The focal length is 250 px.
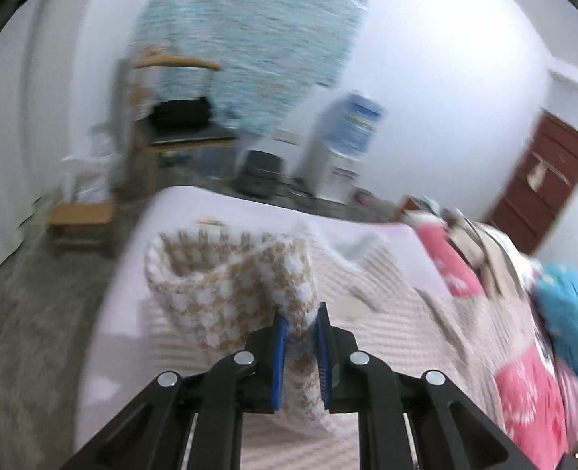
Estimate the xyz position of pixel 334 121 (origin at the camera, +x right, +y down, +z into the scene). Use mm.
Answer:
(298, -761, 1513)

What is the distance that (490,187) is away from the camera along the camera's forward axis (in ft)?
6.67

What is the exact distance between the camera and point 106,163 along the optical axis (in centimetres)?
93.9

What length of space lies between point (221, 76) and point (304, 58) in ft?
1.72

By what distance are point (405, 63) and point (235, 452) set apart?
1.94 m

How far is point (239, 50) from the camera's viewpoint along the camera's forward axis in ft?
3.85

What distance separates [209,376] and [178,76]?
165.2cm

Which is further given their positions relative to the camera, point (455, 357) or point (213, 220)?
point (213, 220)

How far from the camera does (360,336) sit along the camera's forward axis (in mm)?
282

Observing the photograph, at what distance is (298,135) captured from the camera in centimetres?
161.1

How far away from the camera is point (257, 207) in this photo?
482 millimetres

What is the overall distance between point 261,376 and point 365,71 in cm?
176.2

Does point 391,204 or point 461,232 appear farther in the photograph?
point 391,204

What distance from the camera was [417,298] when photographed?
0.35 m

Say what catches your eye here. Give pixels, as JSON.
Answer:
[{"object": "sleeve", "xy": [232, 287]}]

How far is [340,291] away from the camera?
0.33m

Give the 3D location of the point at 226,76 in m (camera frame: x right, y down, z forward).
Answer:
(-0.387, -0.987, 1.266)

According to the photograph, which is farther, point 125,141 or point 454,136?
point 454,136
